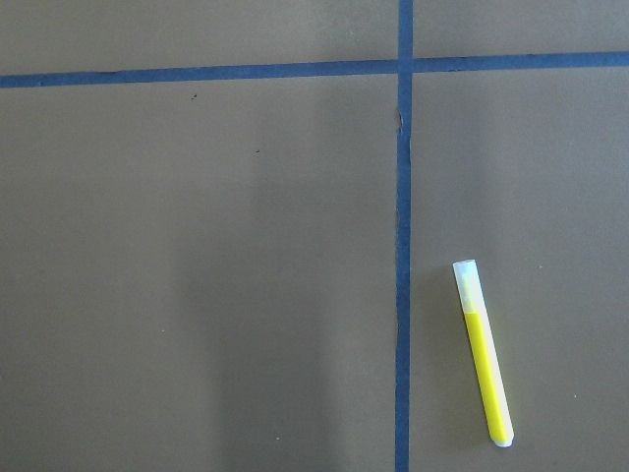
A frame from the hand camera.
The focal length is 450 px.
20 cm: is pixel <514, 275> farther than that from the camera?
=> Yes.
Please report the distance between the lens and pixel <549, 94>. I need it in centimetres.
=> 32.3
So how far away from us is pixel <510, 250> in this picture, in centimetres?
=> 32.8
Let me know the depth of pixel <389, 185>. I need it in centimetres.
=> 33.6
Compute the depth of pixel <468, 220> in camera coordinates. I need it in centimetres.
=> 33.1
